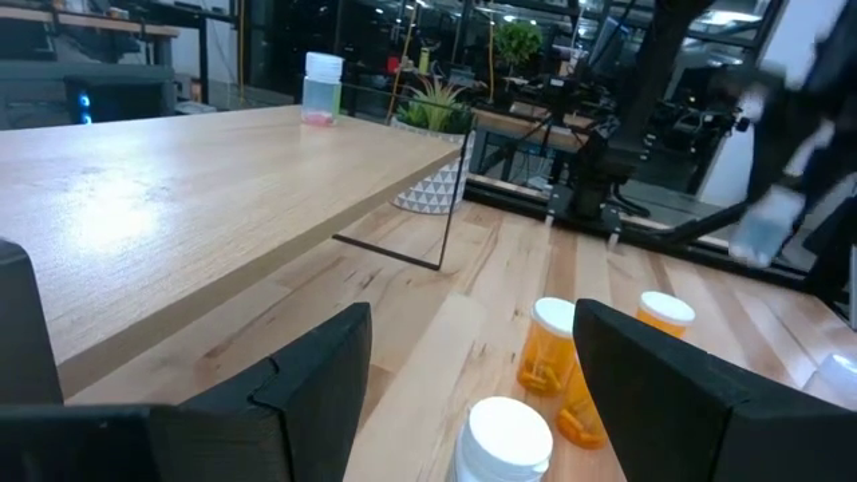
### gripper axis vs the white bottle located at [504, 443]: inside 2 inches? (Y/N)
N

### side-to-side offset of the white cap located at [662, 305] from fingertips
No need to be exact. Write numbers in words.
Right: seven inches

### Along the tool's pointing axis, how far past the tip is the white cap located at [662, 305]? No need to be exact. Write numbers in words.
Nine inches

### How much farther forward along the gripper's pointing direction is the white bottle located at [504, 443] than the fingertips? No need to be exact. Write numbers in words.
Two inches

